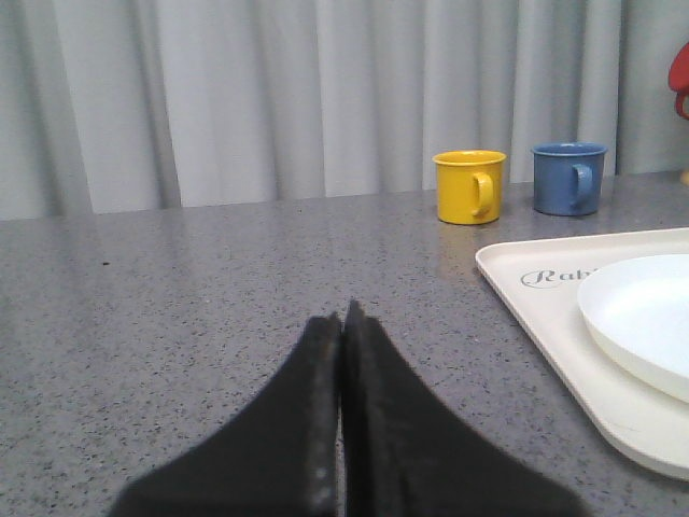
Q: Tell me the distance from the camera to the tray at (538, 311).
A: 0.358m
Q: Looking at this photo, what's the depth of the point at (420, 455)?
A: 0.066m
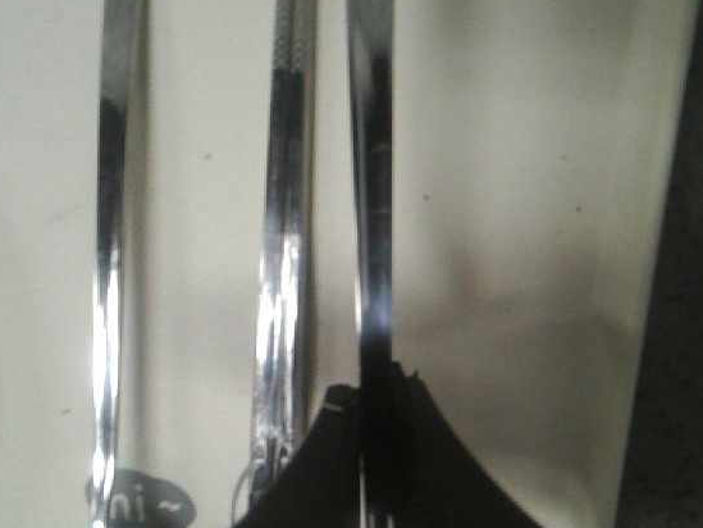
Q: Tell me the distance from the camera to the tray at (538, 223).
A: 0.134m
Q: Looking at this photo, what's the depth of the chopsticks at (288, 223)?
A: 0.148m
